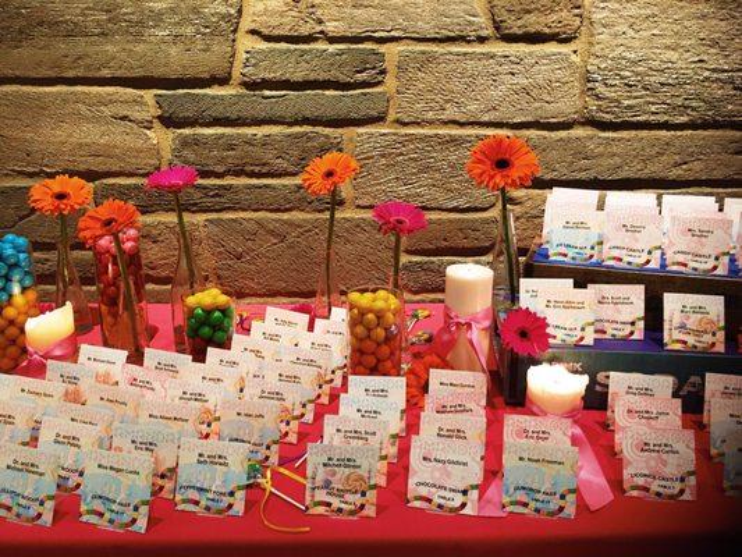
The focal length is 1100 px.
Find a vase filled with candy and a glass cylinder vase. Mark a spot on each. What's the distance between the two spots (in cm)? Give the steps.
Vase filled with candy: pixel (376, 330), depth ≈ 151.9 cm
Glass cylinder vase: pixel (121, 297), depth ≈ 166.1 cm
Offset across the image ≈ 38.5 cm
Depth offset = 166.1 − 151.9 = 14.2 cm
Total distance = √(offset across the image² + depth offset²) = √(38.5² + 14.2²) = 41.0 cm
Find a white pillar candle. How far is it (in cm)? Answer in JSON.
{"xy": [465, 305], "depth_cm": 154.8}
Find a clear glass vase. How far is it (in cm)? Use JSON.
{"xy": [183, 291], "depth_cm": 167.5}
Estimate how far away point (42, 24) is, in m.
1.78
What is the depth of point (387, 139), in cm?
185.6
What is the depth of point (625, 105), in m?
1.84
